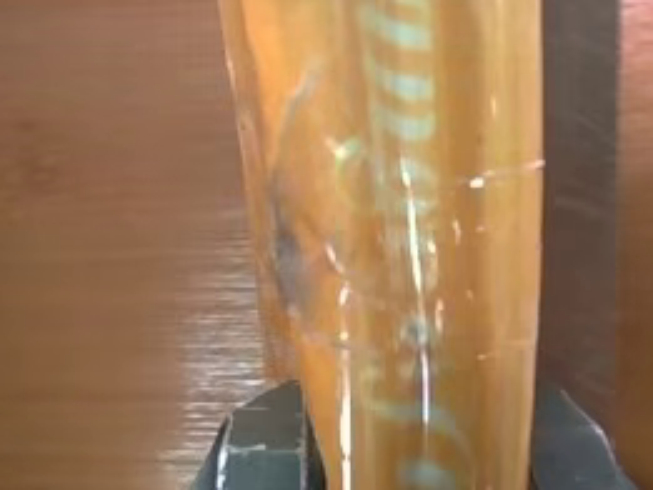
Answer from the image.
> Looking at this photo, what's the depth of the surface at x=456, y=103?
I'd estimate 2.6 inches.
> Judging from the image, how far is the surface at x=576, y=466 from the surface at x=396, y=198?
Close to 1.0 inches.
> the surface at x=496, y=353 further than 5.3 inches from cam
No
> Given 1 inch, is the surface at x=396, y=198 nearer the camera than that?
No
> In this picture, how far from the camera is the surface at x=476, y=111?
Roughly 2.6 inches.
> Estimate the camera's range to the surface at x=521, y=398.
2.7 inches from the camera.
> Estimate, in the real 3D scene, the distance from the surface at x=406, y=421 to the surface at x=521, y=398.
Somewhere around 0.3 inches.
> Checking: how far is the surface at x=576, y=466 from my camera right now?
Roughly 3.0 inches from the viewpoint.
